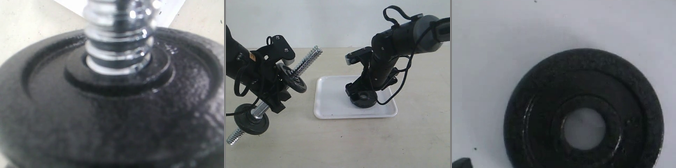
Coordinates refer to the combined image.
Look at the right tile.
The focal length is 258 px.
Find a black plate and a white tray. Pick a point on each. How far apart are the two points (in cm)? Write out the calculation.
Black plate: pixel (583, 128), depth ~ 16.1 cm
White tray: pixel (483, 40), depth ~ 15.7 cm
Gap across the image ~ 8.1 cm
Depth gap = 16.1 - 15.7 = 0.4 cm
Distance = sqrt(gap across the image**2 + depth gap**2) = sqrt(8.1**2 + 0.4**2) = 8.1 cm
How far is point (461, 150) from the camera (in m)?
0.159
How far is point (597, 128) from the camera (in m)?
0.161
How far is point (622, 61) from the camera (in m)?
0.152
